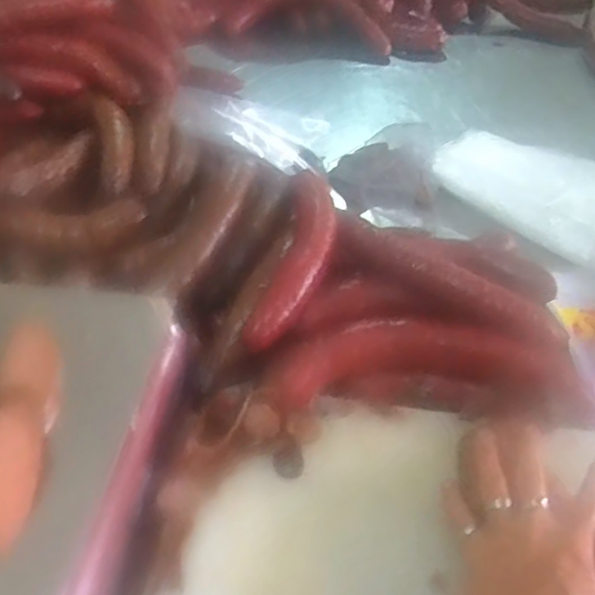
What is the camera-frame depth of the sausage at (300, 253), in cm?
56.0
